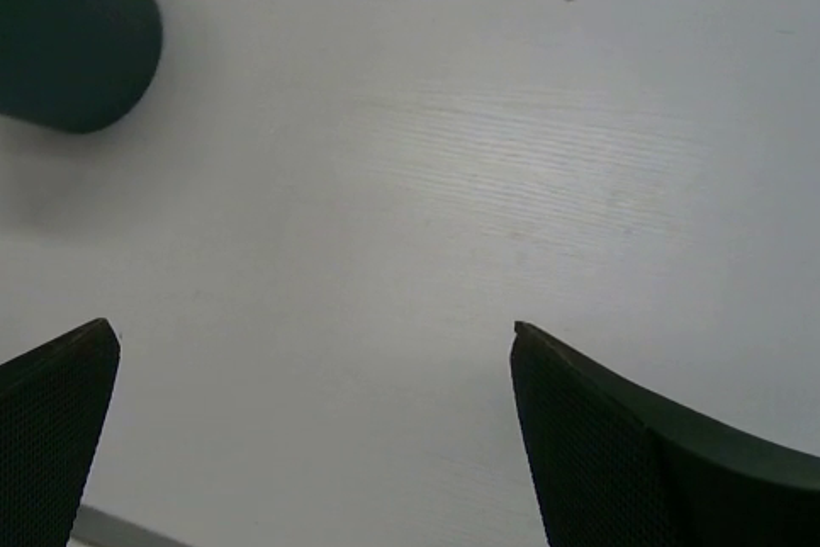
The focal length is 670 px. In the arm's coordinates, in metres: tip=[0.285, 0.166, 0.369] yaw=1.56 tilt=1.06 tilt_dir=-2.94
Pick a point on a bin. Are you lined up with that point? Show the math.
Bin: pixel (17, 14)
Where the gripper would land if lowered vertically: (500, 346)
Error right in the image ≈ -0.292 m
Error up in the image ≈ 0.218 m
Image right, in the arm's axes = (cos(yaw), sin(yaw)) = (cos(1.56), sin(1.56)) = (0.011, 1.000)
Image up, in the arm's axes = (-sin(yaw), cos(yaw)) = (-1.000, 0.011)
Move = error right × image right + error up × image up = -0.292 × (0.011, 1.000) + 0.218 × (-1.000, 0.011) = (-0.221, -0.290) m
Goal = tip + move = (0.285, 0.166) + (-0.221, -0.290) = (0.064, -0.124) m
Length of the move = √((-0.221)² + (-0.290)²) = 0.365 m
Lined up (within 0.02 m)? 0.365 ≥ 0.02, so no
